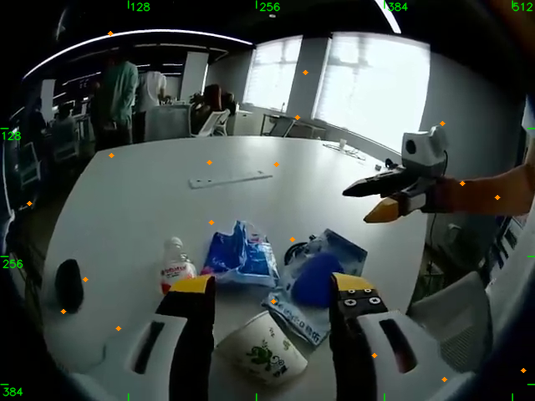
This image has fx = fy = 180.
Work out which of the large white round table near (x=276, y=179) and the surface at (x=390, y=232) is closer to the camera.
That's the surface at (x=390, y=232).
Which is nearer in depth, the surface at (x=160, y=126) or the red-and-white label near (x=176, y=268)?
The red-and-white label near (x=176, y=268), it seems.
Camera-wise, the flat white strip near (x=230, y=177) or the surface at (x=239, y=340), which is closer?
It's the surface at (x=239, y=340).
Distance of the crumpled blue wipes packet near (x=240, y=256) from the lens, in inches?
Estimated at 9.6 inches.
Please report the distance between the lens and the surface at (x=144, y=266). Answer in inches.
8.7 inches.
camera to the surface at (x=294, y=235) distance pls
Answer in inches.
Estimated at 14.9 inches.
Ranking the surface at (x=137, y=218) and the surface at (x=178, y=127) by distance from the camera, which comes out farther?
The surface at (x=178, y=127), I'd say.
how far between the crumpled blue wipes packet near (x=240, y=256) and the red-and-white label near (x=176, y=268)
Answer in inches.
Roughly 3.7 inches.
